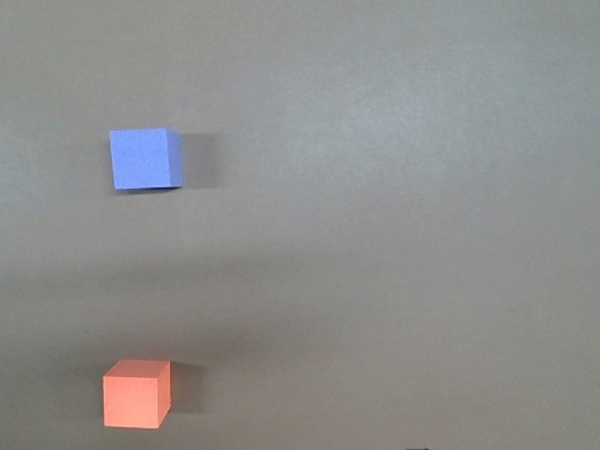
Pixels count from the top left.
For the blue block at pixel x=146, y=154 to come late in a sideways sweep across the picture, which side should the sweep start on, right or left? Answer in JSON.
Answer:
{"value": "right"}
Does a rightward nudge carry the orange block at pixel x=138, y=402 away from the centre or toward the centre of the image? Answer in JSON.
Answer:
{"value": "toward the centre"}
